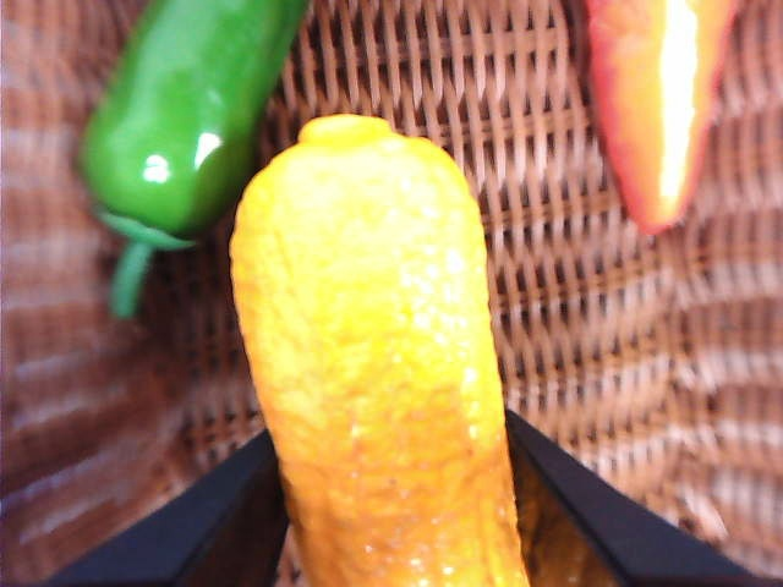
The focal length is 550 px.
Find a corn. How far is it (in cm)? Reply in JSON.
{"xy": [367, 343], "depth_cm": 8.6}
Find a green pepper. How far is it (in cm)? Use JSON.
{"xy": [185, 110], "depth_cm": 11.0}
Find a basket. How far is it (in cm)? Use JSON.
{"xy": [551, 306], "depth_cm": 14.7}
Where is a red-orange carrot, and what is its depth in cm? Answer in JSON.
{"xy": [656, 98], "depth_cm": 12.4}
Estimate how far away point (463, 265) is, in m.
0.091
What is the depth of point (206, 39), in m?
0.109
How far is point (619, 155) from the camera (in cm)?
13.5
